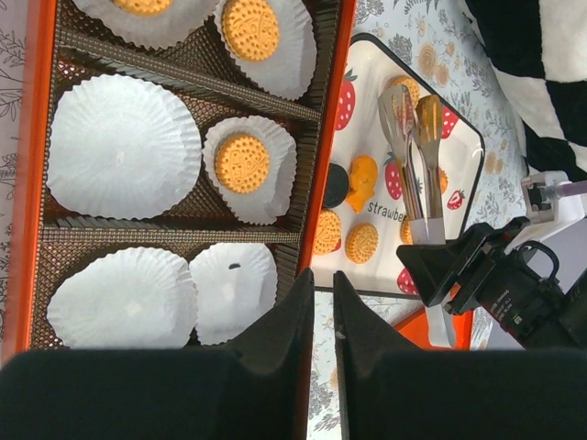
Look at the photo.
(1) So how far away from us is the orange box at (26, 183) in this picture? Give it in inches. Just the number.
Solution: 8.5
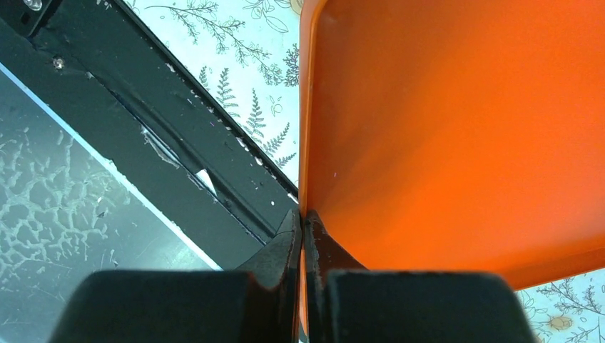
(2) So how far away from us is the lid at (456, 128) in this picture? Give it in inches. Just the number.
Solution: 5.9
